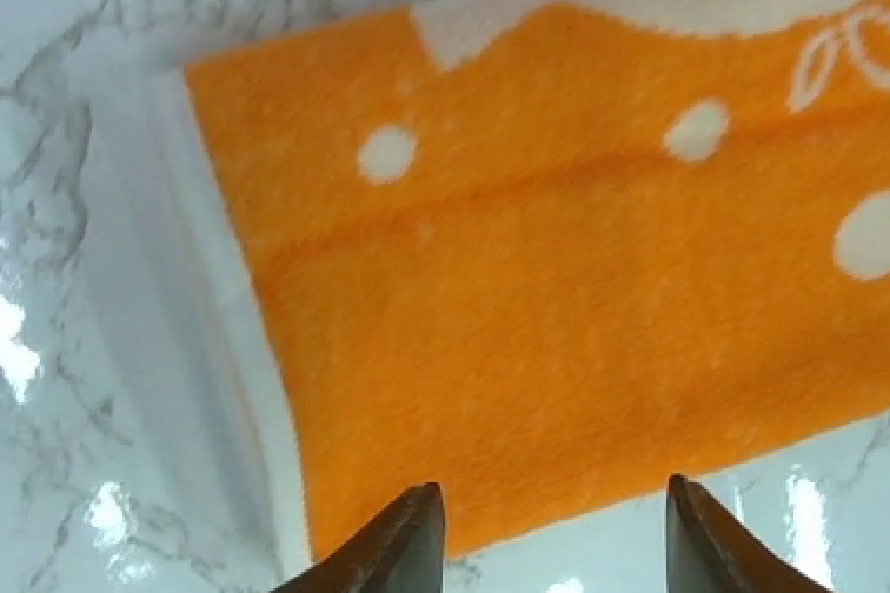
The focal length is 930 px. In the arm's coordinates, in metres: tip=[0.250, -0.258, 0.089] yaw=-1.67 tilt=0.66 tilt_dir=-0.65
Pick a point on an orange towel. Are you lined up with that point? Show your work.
Orange towel: pixel (589, 236)
Where the gripper would land if it went straight down: (439, 387)
Gap right in the picture ≈ 0.035 m
Gap up in the picture ≈ 0.032 m
Picture right, in the arm's axes = (cos(yaw), sin(yaw)) = (cos(-1.67), sin(-1.67)) = (-0.099, -0.995)
Picture up, in the arm's axes = (-sin(yaw), cos(yaw)) = (0.995, -0.099)
Move = gap right · picture right + gap up · picture up = 0.035 · (-0.099, -0.995) + 0.032 · (0.995, -0.099) = (0.028, -0.038) m
Target = tip + move = (0.250, -0.258) + (0.028, -0.038) = (0.278, -0.296) m
Distance to move = √(0.028² + (-0.038)²) = 0.047 m
Lined up (within 0.02 m)? 0.047 ≥ 0.02, so no
